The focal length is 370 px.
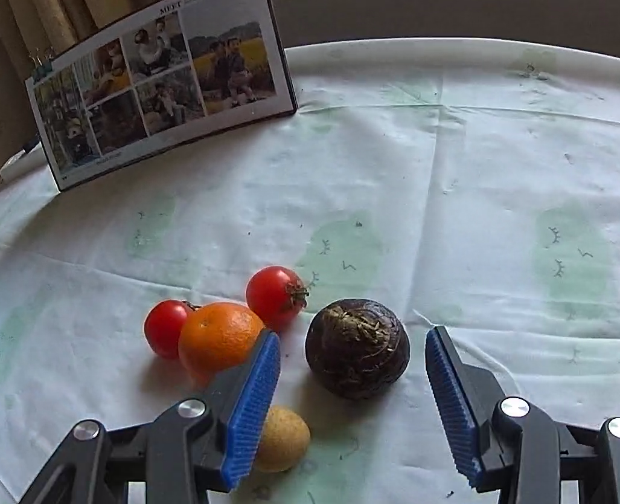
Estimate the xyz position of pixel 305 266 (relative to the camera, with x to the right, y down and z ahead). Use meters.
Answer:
(-0.003, 0.008, 0.194)

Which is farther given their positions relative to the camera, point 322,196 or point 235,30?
point 235,30

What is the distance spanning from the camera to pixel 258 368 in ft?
0.326

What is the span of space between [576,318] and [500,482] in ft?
0.359

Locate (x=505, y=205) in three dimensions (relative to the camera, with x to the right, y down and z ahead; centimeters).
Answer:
(10.8, -2.6, 18.4)

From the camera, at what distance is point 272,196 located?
240mm

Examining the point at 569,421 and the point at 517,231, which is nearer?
the point at 569,421

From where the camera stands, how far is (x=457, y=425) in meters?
0.077

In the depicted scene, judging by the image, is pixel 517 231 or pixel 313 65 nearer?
pixel 517 231

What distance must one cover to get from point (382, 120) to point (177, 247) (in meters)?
0.175

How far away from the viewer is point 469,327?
0.480 ft

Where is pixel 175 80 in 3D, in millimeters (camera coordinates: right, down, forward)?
(-128, -156, 302)

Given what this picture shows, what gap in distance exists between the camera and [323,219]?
0.213 meters

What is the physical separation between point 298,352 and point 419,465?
7.3 centimetres

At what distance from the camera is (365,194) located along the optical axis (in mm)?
218

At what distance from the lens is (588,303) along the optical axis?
0.438 ft

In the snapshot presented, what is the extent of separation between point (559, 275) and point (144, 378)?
0.700 feet

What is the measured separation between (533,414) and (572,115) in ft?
0.849

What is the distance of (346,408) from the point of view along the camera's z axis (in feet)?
0.458

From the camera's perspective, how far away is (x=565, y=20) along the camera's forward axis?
1.345ft

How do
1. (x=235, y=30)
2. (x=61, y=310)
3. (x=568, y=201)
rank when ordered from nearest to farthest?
(x=568, y=201) → (x=61, y=310) → (x=235, y=30)

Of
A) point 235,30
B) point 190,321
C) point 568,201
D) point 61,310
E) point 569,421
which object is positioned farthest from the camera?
point 235,30

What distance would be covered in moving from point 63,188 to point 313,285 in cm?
35.1
